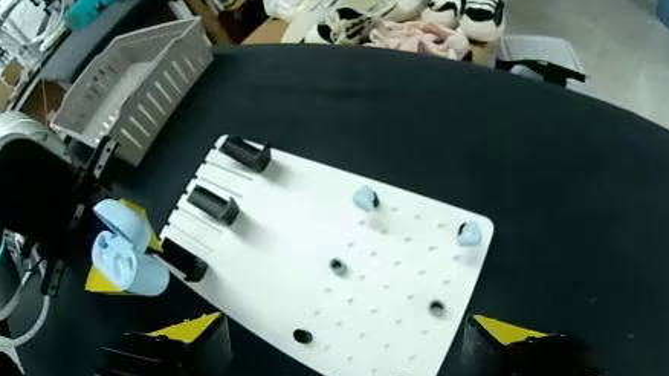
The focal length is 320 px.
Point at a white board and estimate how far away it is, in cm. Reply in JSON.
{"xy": [379, 332], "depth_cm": 21.8}
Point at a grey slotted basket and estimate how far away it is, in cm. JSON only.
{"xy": [148, 75], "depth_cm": 34.6}
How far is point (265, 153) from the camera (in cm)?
28.1
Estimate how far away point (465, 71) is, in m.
0.317
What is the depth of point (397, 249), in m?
0.242
